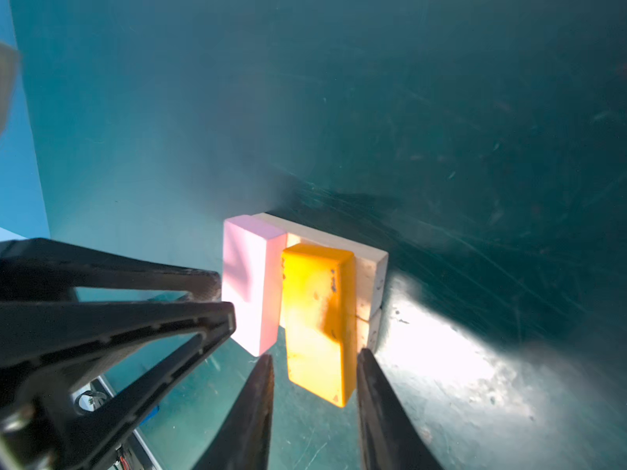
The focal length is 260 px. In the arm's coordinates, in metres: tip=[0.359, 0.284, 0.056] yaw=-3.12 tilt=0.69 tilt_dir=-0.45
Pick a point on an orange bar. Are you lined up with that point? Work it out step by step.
Orange bar: pixel (316, 317)
Spot straight below the gripper: (321, 350)
Offset right in the picture ≈ -0.002 m
Offset up in the picture ≈ 0.012 m
Picture right, in the arm's axes = (cos(yaw), sin(yaw)) = (cos(-3.12), sin(-3.12)) = (-1.000, -0.022)
Picture up, in the arm's axes = (-sin(yaw), cos(yaw)) = (0.022, -1.000)
Move = offset right × picture right + offset up × picture up = -0.002 × (-1.000, -0.022) + 0.012 × (0.022, -1.000) = (0.002, -0.012) m
New position = tip + move = (0.359, 0.284) + (0.002, -0.012) = (0.361, 0.272) m
Distance to move = √(0.002² + (-0.012)²) = 0.012 m
Lined up (within 0.02 m)? 0.012 < 0.02, so yes
